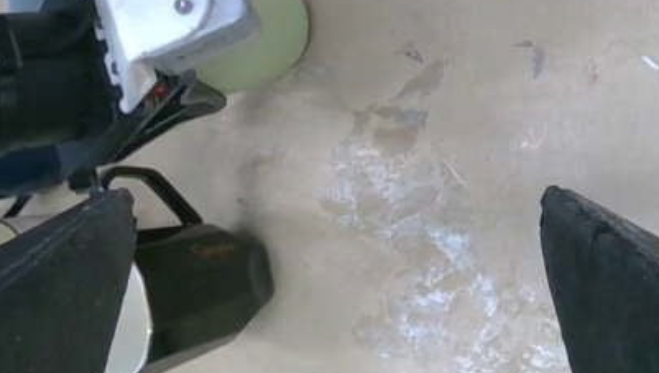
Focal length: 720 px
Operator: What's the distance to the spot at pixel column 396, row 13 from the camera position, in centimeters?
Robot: 39.7 centimeters
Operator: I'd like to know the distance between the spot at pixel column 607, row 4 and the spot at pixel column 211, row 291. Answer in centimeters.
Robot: 25.9 centimeters
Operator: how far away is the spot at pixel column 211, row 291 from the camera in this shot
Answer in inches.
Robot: 16.2 inches
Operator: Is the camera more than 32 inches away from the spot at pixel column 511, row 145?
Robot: No
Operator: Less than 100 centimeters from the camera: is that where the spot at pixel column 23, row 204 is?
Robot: Yes
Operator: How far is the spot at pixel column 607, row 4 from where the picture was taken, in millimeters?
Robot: 330 millimeters
